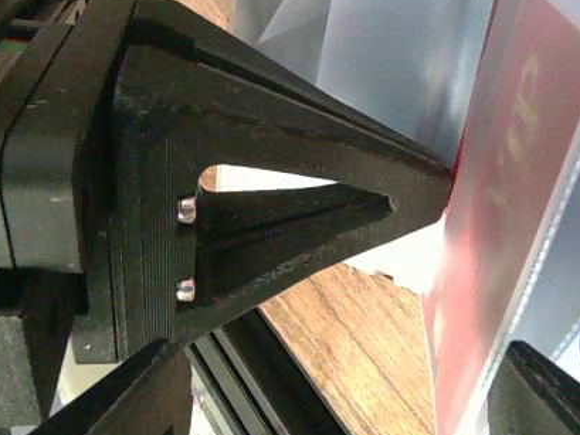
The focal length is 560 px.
1. Say the depth of the red card @ (511, 216).
8.9 cm.
2. Report the point-to-point distance between the red card @ (511, 216) and the point at (365, 430).
14.3 cm.
3. how far the point at (514, 250) from the point at (518, 72)
3.1 cm.
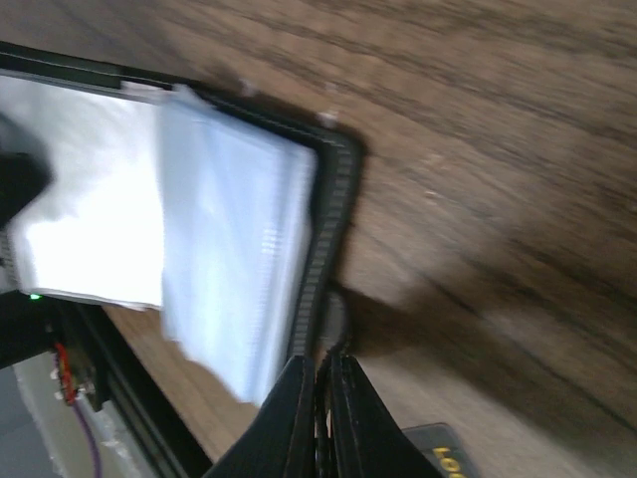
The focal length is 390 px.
4. Say the depth of the card holder @ (333, 199).
10.3 cm.
5. Report the point-to-point distance between the point at (578, 360) and the point at (493, 432).
2.9 cm.
6. how far the card holder @ (333, 199) from the point at (588, 39)
6.1 cm.
